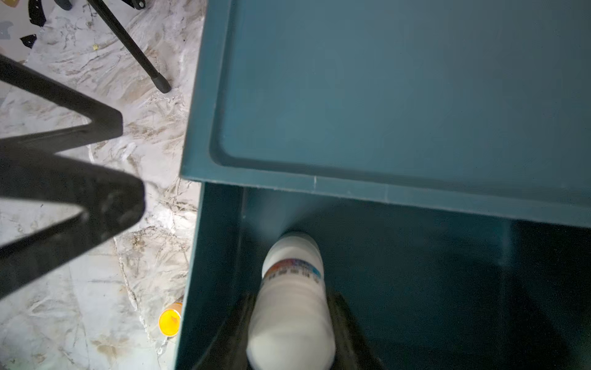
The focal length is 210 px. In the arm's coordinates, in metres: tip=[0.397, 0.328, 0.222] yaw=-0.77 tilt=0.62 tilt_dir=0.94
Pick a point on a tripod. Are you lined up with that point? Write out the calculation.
Tripod: pixel (134, 47)
Going straight down, the gripper lands at: (292, 302)
Offset right in the picture ≈ -0.224 m
Offset up in the picture ≈ 0.240 m
Picture right, in the arm's axes = (cos(yaw), sin(yaw)) = (cos(-0.77), sin(-0.77)) = (0.718, -0.696)
Picture up, in the arm's axes = (-sin(yaw), cos(yaw)) = (0.696, 0.718)
Move = offset right * picture right + offset up * picture up = -0.224 * (0.718, -0.696) + 0.240 * (0.696, 0.718) = (0.006, 0.328) m
Target = tip + move = (0.397, 0.328) + (0.006, 0.328) = (0.403, 0.656) m
Length of the move = sqrt(0.006^2 + 0.328^2) = 0.328 m
Lined up (within 0.02 m)? 0.328 >= 0.02, so no
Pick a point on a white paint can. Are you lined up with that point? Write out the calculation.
White paint can: pixel (293, 288)
Going straight down, the gripper lands at: (292, 302)
Offset right in the picture ≈ 0.002 m
Offset up in the picture ≈ 0.010 m
Picture right, in the arm's axes = (cos(yaw), sin(yaw)) = (cos(-0.77), sin(-0.77)) = (0.718, -0.696)
Picture up, in the arm's axes = (-sin(yaw), cos(yaw)) = (0.696, 0.718)
Move = offset right * picture right + offset up * picture up = 0.002 * (0.718, -0.696) + 0.010 * (0.696, 0.718) = (0.008, 0.006) m
Target = tip + move = (0.397, 0.328) + (0.008, 0.006) = (0.405, 0.334) m
Length of the move = sqrt(0.008^2 + 0.006^2) = 0.010 m
Lined up (within 0.02 m)? 0.010 < 0.02, so yes
